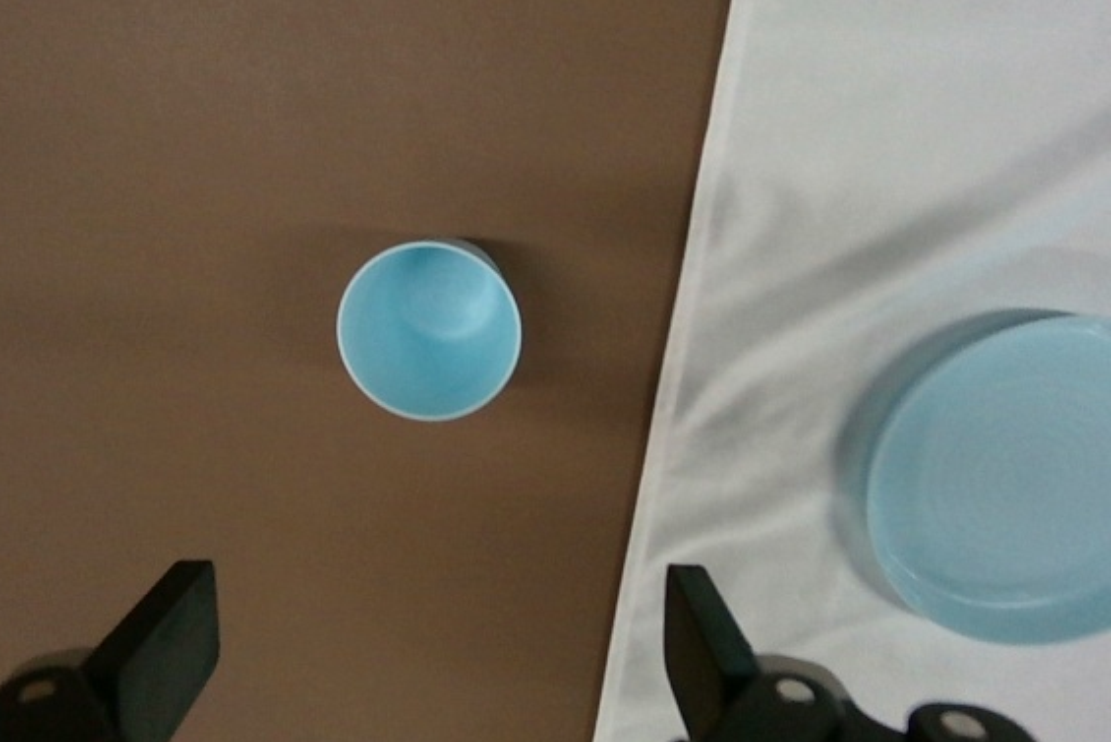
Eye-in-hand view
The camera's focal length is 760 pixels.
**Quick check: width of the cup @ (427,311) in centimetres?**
8.7

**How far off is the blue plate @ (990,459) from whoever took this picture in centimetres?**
40.1

